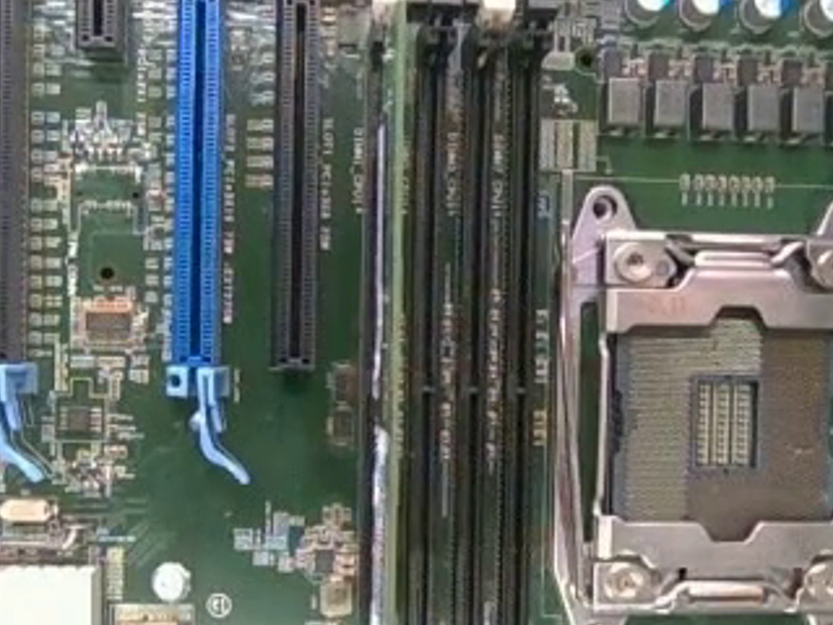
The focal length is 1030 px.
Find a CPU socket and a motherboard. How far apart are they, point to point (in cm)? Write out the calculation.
CPU socket: pixel (732, 480), depth ≈ 22.8 cm
Motherboard: pixel (303, 251), depth ≈ 22.0 cm
Gap across the image ≈ 10.7 cm
Depth gap = 22.8 - 22.0 = 0.8 cm
Straight-line distance = √(gap across the image² + depth gap²) = √(10.7² + 0.8²) = 10.7 cm
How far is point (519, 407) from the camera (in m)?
0.225
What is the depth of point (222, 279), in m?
0.219
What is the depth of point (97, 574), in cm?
21.7
